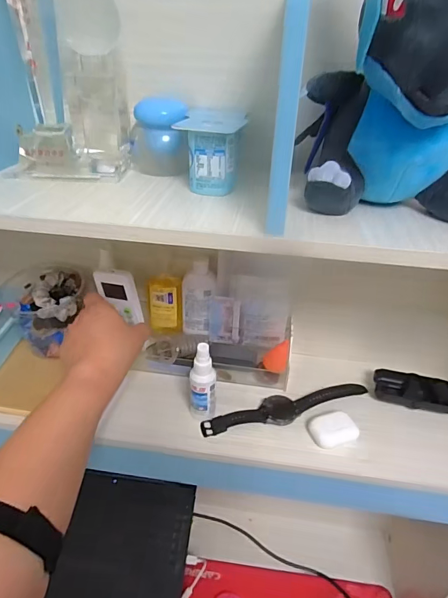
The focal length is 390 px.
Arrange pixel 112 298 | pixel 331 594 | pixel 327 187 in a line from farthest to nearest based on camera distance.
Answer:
pixel 331 594 → pixel 112 298 → pixel 327 187

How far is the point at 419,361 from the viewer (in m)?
0.66

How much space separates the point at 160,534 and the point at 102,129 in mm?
747

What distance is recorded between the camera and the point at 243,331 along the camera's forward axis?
22.91 inches

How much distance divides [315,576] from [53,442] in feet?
2.41

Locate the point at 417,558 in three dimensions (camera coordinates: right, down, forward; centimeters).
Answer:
(40.2, 53.8, 82.2)

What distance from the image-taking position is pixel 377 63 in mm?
280

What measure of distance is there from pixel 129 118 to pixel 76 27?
9.4cm

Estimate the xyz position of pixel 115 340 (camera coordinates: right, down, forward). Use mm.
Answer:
(-124, 47, 451)

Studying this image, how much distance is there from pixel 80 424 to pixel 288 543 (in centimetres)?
71.5

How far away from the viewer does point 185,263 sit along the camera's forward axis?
554 mm

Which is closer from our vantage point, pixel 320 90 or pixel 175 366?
pixel 320 90

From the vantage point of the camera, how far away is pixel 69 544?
0.74 m

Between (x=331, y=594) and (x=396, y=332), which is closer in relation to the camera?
(x=396, y=332)

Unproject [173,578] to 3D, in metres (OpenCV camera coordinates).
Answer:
(-0.098, 0.538, 0.762)

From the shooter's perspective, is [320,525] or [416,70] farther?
[320,525]

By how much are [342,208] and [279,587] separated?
2.616 feet

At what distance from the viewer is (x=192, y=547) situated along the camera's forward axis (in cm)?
84.2

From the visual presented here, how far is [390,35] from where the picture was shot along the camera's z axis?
0.27 meters

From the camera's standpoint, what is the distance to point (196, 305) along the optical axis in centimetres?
57.2

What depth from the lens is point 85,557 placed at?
2.434 feet

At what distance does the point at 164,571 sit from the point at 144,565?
41 millimetres

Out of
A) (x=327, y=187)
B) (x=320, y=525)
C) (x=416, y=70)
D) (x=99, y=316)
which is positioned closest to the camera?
(x=416, y=70)
